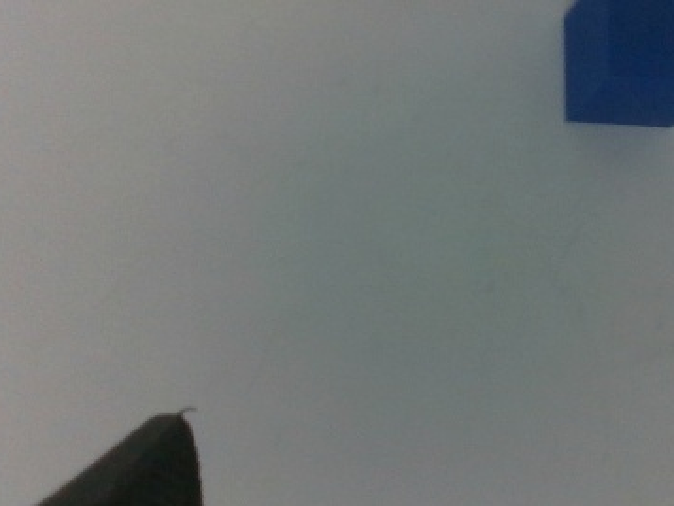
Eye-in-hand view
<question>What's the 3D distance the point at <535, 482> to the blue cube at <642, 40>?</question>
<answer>Close to 7.1 inches.</answer>
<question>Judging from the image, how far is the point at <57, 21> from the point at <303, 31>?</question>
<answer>About 3.9 inches.</answer>
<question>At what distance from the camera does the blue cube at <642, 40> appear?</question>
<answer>The camera is 12.8 inches from the blue cube at <642, 40>.</answer>
